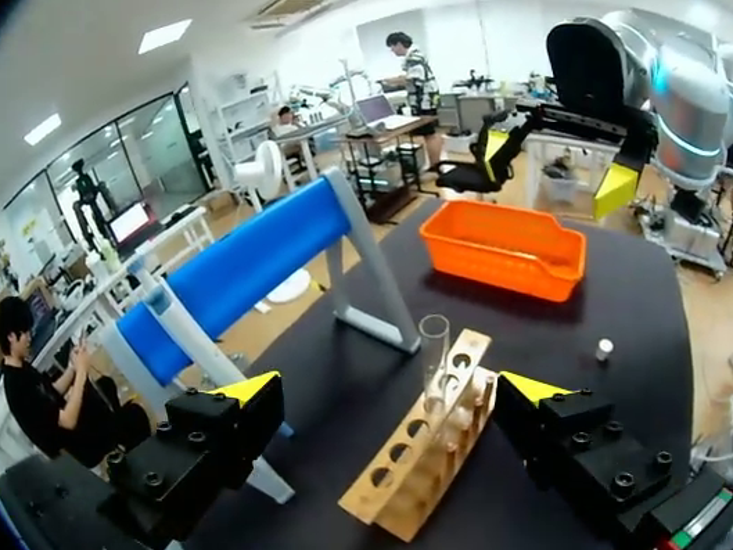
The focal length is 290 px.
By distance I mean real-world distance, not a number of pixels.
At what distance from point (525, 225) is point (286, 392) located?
525 mm

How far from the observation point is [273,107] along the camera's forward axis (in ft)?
13.72

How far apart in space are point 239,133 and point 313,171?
5.665 feet

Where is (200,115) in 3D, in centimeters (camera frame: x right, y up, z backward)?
(-262.2, 242.3, -352.7)

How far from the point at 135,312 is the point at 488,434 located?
39.3cm

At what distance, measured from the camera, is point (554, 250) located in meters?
0.49

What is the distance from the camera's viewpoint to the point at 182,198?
4.69m

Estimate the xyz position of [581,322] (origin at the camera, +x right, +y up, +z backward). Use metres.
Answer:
(0.342, -0.078, -0.376)

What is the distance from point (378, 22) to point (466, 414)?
6491 millimetres

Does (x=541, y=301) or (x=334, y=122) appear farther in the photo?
(x=334, y=122)

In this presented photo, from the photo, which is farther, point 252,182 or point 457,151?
point 457,151

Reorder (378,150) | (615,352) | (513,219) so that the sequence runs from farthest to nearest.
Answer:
(378,150) → (513,219) → (615,352)

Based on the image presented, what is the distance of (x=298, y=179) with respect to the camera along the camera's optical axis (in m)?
3.74

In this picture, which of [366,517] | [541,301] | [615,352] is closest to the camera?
[366,517]

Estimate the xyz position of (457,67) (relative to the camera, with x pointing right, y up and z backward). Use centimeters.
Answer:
(154.4, 366.8, -404.7)

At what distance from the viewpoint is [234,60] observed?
11.189ft

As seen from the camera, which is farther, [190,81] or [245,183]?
[190,81]

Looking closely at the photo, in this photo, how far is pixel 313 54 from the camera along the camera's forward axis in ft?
14.46

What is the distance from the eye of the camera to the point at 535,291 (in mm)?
434

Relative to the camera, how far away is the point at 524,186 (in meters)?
2.48

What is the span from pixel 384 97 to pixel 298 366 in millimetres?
2365

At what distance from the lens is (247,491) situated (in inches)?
11.46

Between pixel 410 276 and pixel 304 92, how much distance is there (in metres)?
2.56
